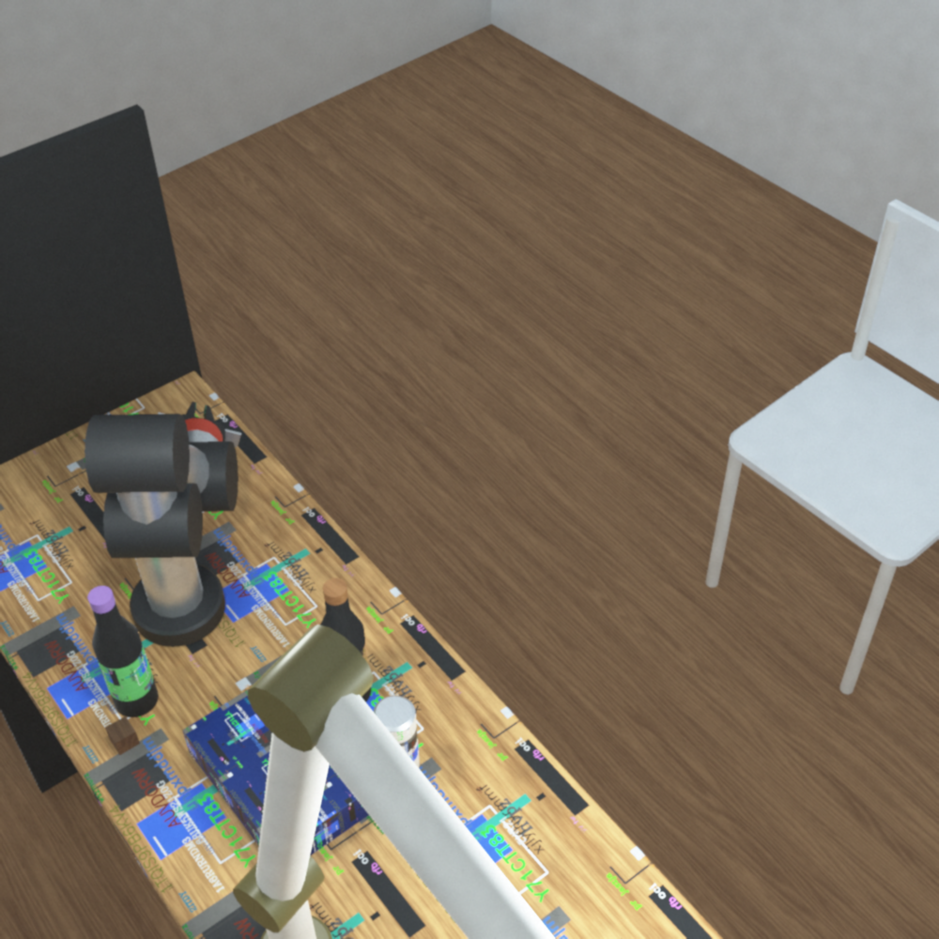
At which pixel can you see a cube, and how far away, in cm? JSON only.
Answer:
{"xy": [122, 735], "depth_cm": 176.6}

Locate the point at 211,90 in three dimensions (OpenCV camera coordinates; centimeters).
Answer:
(-78.3, -115.1, 409.7)

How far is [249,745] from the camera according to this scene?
172.2cm

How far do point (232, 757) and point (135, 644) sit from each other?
191 millimetres

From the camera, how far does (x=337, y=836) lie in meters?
1.69

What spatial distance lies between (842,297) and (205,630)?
240.4 cm

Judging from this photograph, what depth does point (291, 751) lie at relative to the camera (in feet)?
3.59

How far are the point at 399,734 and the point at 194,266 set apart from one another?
247.3 centimetres

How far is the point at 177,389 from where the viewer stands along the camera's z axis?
2.25m

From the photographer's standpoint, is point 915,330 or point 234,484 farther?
point 915,330

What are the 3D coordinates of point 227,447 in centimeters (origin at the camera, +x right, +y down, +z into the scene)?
(-33.8, -3.1, 188.3)

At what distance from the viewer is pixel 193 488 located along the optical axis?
70.39 inches

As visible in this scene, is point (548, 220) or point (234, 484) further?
point (548, 220)

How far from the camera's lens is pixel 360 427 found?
3.40 meters

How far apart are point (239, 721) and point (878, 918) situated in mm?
1402

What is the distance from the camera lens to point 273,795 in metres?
1.19

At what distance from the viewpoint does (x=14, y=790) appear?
2.72 m

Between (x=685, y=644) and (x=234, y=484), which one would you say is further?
(x=685, y=644)
